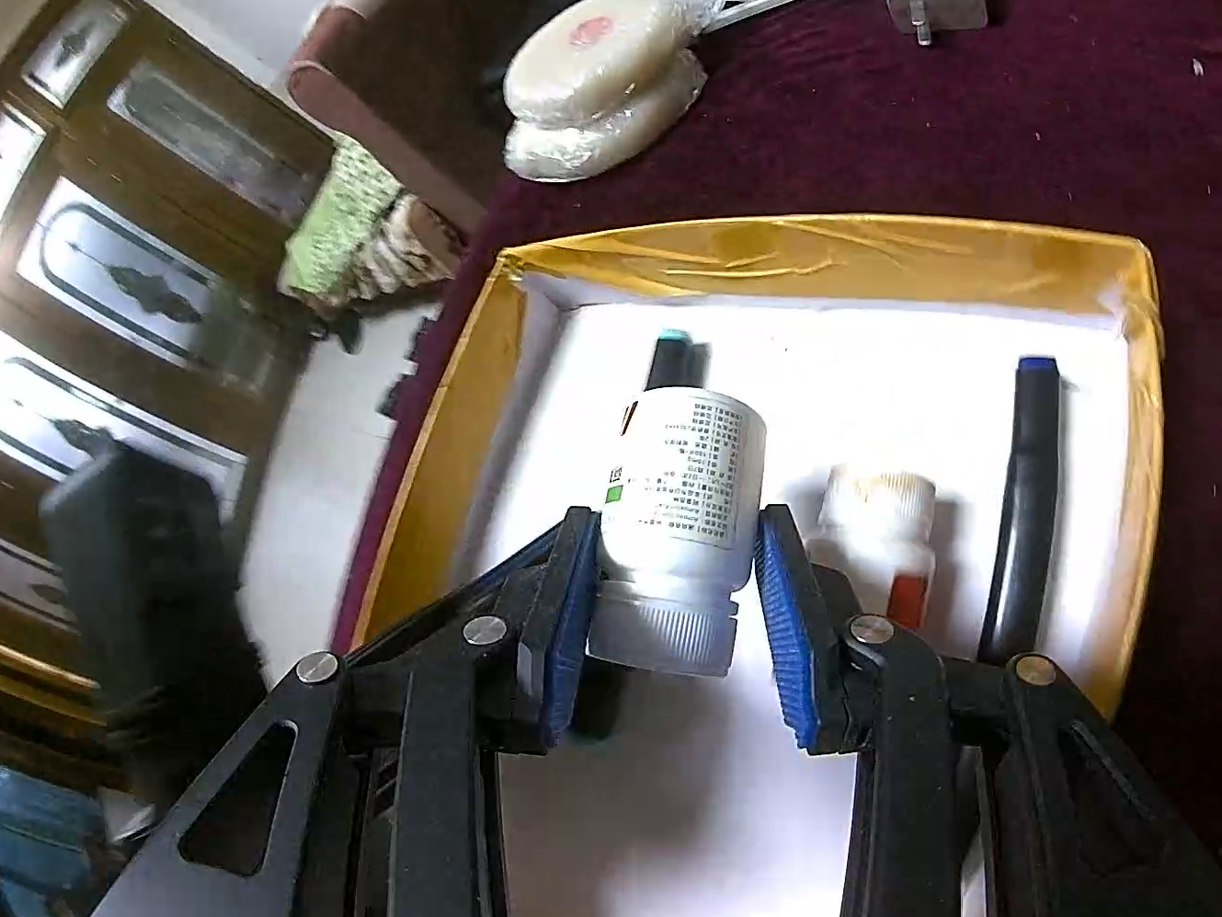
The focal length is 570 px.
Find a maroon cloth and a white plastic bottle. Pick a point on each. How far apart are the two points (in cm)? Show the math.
Maroon cloth: at (867, 118), depth ≈ 20.3 cm
White plastic bottle: at (678, 529), depth ≈ 9.9 cm
Offset across the image ≈ 15.6 cm
Depth offset = 20.3 - 9.9 = 10.4 cm
Total distance = √(offset across the image² + depth offset²) = √(15.6² + 10.4²) = 18.7 cm
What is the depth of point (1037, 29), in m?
0.172
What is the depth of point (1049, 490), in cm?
11.2
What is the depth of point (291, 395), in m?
2.456
